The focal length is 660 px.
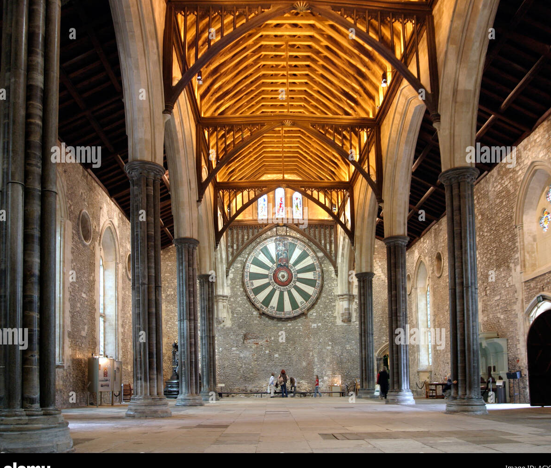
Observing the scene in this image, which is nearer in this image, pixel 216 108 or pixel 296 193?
pixel 216 108

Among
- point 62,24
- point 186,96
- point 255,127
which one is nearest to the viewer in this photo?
point 62,24

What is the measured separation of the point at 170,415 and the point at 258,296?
17.0 m

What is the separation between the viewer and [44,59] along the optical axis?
6.41 metres

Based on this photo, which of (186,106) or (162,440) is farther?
(186,106)

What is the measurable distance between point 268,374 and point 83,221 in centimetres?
1256

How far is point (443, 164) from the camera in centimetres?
1221

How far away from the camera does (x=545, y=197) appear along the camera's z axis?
15374 millimetres

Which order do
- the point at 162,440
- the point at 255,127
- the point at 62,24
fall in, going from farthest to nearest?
the point at 255,127, the point at 62,24, the point at 162,440

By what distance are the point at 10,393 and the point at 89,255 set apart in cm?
1295

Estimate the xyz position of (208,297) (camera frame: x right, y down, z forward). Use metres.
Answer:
(-2.24, 2.12, 21.98)

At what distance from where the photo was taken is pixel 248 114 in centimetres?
1900

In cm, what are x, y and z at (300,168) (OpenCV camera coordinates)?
(102, -269, 2707)

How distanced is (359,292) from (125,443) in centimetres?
1584

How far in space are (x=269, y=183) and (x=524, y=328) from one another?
9712mm

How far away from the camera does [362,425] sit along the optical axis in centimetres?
876

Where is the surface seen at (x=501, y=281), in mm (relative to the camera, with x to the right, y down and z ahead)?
(6015, 1271, 17459)

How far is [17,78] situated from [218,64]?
36.0ft

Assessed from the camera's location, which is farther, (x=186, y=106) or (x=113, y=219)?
(x=113, y=219)

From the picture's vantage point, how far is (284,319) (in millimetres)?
27914

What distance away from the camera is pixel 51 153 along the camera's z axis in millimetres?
6196

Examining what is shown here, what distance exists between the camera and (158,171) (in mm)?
11804

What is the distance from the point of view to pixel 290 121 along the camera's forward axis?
17.9 metres
